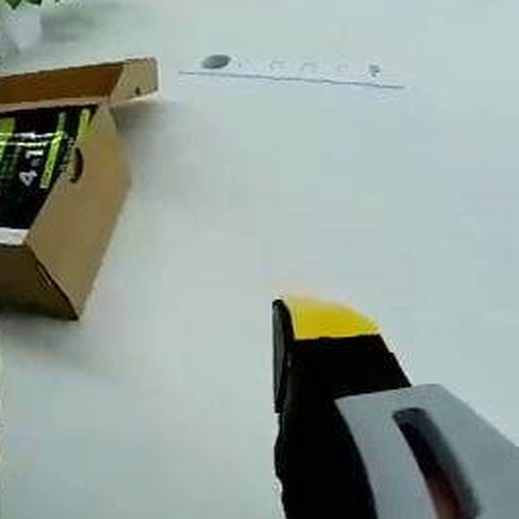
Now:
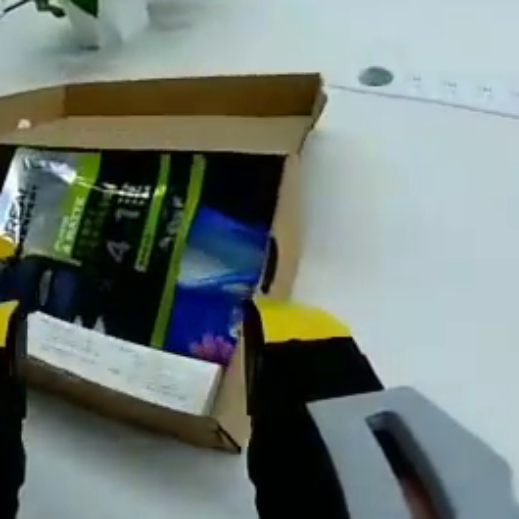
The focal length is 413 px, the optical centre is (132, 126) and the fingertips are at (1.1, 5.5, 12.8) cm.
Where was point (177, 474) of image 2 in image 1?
[34, 340]
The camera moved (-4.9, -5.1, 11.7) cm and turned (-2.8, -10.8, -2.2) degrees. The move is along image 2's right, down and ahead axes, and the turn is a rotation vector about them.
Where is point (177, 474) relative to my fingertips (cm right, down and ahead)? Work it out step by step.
Match in image 1: (34, 340)
Lens distortion: too large to triangulate
Depth by eye ≈ 16.7 cm
Right of the camera ≈ 2.5 cm
Down from the camera ≈ 19.4 cm
Offset = (right, down, depth) - fingertips = (2.5, 19.4, 16.7) - (1.1, 5.5, 12.8) = (1.4, 13.9, 3.9) cm
Would closing now pinch that exact spot? no
